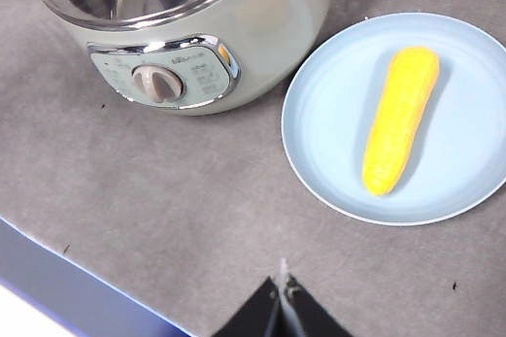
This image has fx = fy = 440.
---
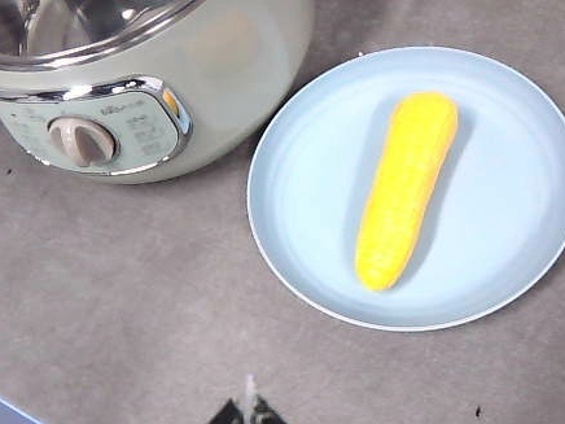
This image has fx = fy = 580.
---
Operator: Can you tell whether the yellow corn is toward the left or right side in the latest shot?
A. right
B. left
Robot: A
